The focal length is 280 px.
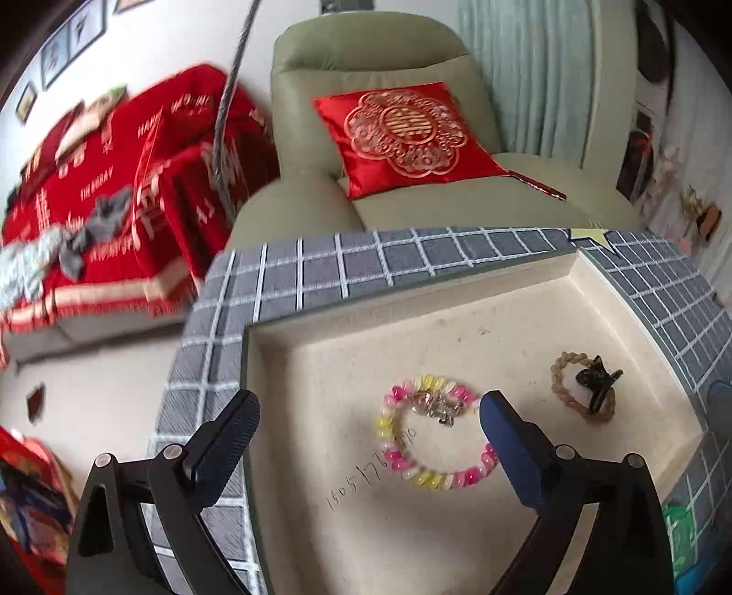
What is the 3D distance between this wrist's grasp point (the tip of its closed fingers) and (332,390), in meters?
0.051

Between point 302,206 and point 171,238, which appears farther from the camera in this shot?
point 171,238

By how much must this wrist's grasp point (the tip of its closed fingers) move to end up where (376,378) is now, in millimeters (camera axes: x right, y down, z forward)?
(5, 7, 46)

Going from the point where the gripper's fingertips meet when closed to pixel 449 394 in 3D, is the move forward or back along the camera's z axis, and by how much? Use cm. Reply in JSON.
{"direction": "forward", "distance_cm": 2.1}

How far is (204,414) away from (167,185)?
55.9 centimetres

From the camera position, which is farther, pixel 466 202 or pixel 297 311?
pixel 466 202

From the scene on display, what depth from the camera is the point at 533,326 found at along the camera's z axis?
19.3cm

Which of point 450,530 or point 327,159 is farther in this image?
point 327,159

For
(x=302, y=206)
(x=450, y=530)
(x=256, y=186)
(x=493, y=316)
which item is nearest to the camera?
(x=450, y=530)

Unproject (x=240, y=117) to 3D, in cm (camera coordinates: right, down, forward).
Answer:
(-53.6, -81.3, 87.6)

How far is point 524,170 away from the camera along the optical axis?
63.2 centimetres

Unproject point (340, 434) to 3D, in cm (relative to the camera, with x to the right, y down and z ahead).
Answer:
(-1.7, 7.0, 15.3)

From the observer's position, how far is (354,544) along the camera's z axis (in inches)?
4.30

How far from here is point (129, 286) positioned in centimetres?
59.9

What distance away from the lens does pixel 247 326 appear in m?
0.174

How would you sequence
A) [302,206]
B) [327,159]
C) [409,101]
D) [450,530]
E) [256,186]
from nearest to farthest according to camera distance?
[450,530]
[302,206]
[409,101]
[327,159]
[256,186]

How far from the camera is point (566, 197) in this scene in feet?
1.695

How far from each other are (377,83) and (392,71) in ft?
0.295

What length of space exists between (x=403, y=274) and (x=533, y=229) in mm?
183

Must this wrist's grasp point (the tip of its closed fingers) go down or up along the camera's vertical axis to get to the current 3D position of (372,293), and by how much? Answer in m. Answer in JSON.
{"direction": "up", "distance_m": 0.048}

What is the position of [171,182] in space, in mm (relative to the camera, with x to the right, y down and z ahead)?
(-433, -286, 457)

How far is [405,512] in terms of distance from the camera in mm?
120

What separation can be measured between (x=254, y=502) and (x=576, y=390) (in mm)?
207

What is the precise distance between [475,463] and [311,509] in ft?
0.306

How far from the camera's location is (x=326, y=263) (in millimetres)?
267

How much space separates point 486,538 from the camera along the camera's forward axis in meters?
0.104

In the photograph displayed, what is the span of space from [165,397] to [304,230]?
1.017ft
